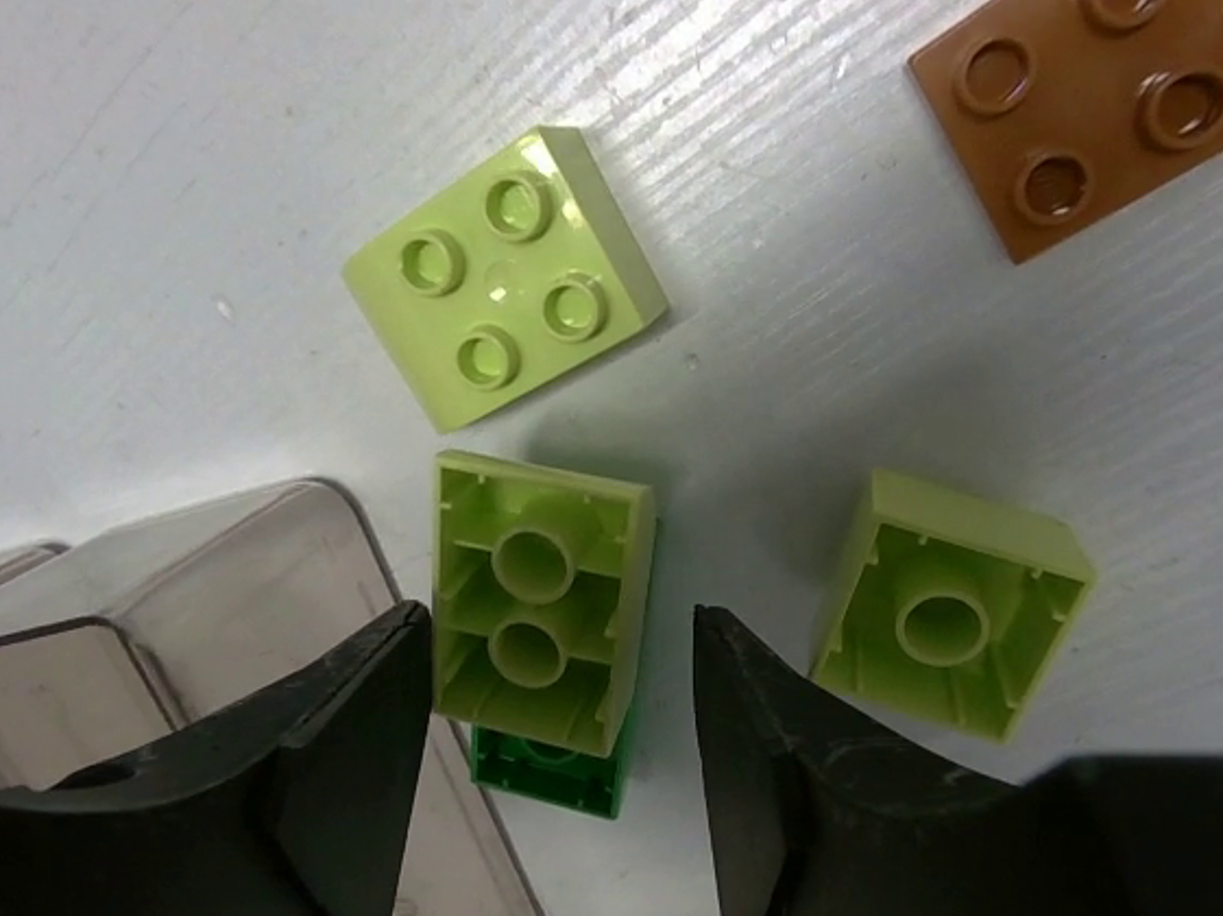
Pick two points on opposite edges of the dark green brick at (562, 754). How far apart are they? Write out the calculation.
True span ≈ 3.1 cm
Endpoints: (474, 746), (626, 761)
Span in pixels = sqrt((626 - 474)^2 + (761 - 746)^2) = 153 px
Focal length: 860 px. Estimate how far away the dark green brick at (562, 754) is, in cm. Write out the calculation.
Depth = focal length * true span / span in pixels = 860 * 3.1 / 153 = 17.4 cm
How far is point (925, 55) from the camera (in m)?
0.109
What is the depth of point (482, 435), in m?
0.159
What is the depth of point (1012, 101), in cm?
10.6
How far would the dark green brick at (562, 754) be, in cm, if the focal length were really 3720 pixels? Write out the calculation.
Depth = focal length * true span / span in pixels = 3720 * 3.1 / 153 = 75.4 cm
